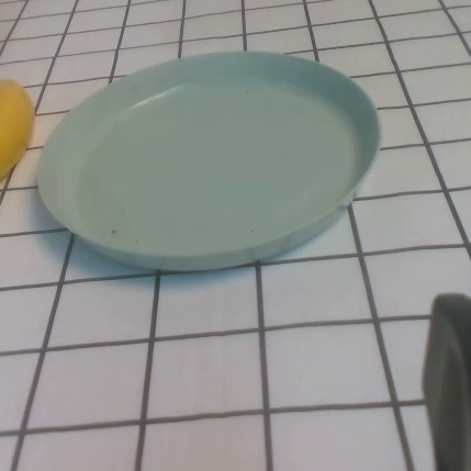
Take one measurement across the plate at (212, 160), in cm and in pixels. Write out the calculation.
Physical size: about 19.1 cm
Edge pixels: (39, 191), (379, 132)
Size in the image = sqrt((379 - 39)^2 + (191 - 132)^2) = 345 px
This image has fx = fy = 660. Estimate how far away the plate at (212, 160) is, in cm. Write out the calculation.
Distance from the camera = focal length * physical size / size in the image = 660 * 19.1 / 345 = 36.5 cm
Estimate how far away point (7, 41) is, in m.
0.566
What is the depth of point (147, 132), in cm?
42.4
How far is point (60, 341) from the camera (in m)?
0.312
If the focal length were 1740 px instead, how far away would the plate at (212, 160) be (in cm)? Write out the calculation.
Distance from the camera = focal length * physical size / size in the image = 1740 * 19.1 / 345 = 96.3 cm
